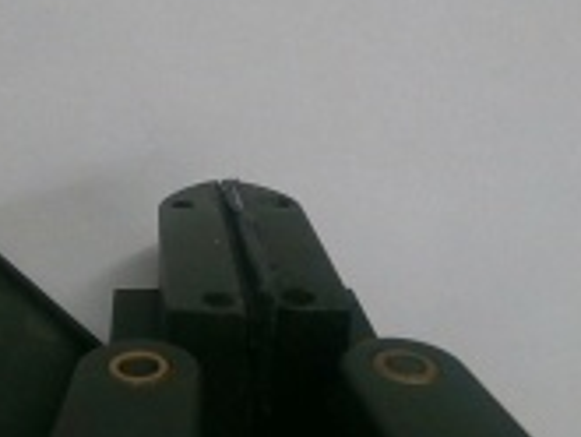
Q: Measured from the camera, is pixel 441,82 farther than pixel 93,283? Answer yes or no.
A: Yes
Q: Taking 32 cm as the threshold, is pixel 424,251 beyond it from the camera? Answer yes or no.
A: No
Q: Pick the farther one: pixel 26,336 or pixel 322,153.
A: Pixel 322,153
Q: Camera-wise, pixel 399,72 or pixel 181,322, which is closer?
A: Pixel 181,322
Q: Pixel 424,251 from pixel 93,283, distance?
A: 5.8 cm
